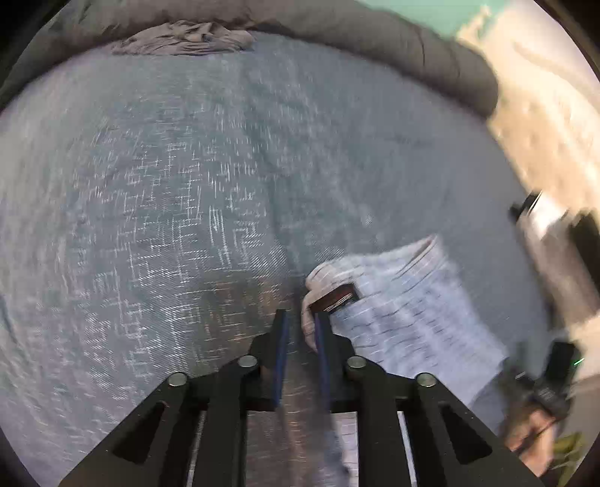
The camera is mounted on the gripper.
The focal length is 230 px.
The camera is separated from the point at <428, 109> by 16 inches.
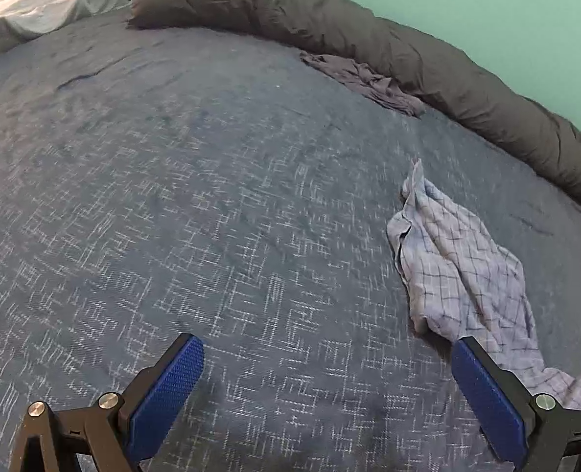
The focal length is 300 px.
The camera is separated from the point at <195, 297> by 7 inches.
